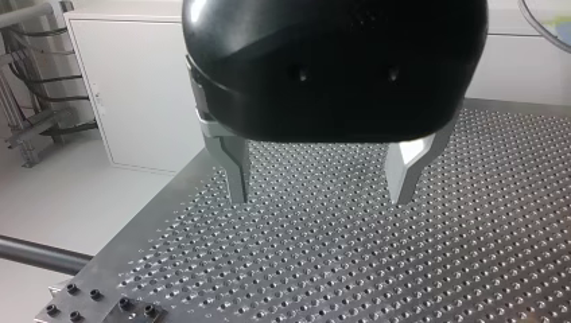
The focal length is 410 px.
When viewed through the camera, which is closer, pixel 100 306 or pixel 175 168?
pixel 100 306

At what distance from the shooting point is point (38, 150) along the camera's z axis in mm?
2297

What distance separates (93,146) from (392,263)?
7.378 feet

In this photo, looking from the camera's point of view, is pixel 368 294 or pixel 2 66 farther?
pixel 2 66

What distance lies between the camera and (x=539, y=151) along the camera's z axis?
679 mm

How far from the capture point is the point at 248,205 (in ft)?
1.88

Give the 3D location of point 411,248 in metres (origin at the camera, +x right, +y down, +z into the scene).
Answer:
(0.145, 0.089, 0.492)

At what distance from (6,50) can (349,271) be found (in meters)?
2.29

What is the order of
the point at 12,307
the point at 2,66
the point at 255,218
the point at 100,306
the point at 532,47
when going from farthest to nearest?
the point at 2,66 → the point at 12,307 → the point at 532,47 → the point at 255,218 → the point at 100,306

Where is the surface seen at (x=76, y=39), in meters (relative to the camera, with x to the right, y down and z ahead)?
(-0.869, -0.547, 1.667)

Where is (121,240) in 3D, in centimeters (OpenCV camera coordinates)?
(-21.2, 8.3, 51.7)

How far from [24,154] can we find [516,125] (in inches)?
89.27

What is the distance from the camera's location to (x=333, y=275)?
45.8cm

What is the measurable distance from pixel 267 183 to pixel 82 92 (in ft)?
6.40

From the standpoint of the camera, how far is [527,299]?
42.1cm

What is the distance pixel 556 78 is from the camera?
4.011ft

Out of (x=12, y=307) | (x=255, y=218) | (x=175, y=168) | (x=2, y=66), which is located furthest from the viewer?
(x=2, y=66)

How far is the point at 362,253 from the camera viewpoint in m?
0.48

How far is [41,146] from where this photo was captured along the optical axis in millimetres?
2306

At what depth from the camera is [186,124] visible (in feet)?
5.71

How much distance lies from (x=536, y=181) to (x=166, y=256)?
0.53m

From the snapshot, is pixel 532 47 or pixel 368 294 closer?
pixel 368 294

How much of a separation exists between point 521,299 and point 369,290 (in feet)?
0.51
